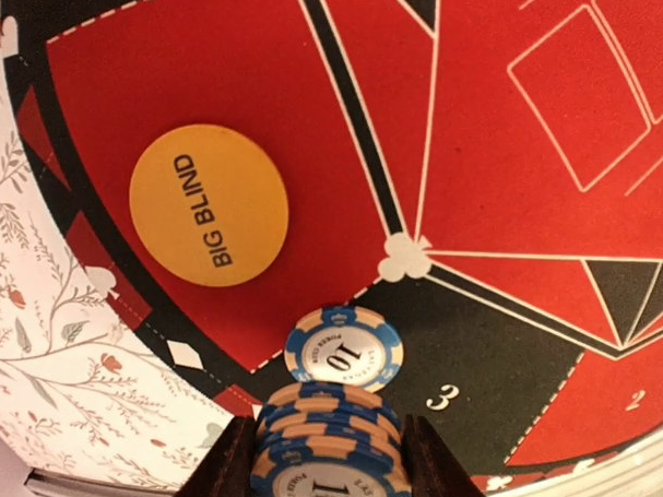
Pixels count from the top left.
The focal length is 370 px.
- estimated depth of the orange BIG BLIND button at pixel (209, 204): 9.9 cm
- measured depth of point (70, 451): 18.3 cm
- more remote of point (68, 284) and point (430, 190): point (68, 284)
